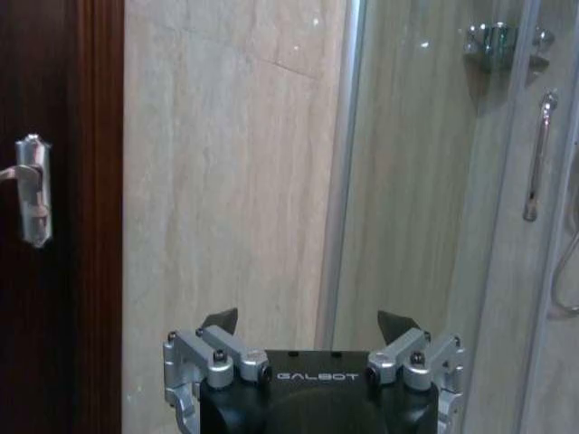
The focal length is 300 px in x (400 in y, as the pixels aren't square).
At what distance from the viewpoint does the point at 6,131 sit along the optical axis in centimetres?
54.0

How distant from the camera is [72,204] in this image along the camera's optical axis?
0.565 m

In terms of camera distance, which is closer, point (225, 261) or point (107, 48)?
point (107, 48)

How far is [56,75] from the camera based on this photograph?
567mm

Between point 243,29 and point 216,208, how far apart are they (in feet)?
1.024

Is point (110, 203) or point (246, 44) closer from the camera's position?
point (110, 203)

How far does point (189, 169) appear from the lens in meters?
0.638

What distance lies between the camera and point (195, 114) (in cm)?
63.1

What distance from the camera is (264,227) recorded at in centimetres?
76.9

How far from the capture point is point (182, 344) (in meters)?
0.159

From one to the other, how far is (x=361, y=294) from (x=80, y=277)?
64.6cm

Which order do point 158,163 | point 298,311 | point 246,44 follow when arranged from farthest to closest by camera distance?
point 298,311
point 246,44
point 158,163

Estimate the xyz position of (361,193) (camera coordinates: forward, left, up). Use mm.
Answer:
(820, -187, 57)

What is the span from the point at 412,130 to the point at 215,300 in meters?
0.566

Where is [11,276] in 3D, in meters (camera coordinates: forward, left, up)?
(0.570, 0.548, -0.081)

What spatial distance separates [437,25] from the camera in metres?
0.683

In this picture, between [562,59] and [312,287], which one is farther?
[312,287]

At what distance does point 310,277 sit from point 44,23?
735mm

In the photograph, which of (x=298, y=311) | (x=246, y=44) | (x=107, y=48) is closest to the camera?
(x=107, y=48)

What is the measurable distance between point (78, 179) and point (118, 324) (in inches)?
8.56

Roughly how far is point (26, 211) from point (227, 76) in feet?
1.444

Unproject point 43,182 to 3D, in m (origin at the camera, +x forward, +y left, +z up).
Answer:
(0.571, 0.487, 0.056)

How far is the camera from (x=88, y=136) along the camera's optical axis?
51.0 centimetres
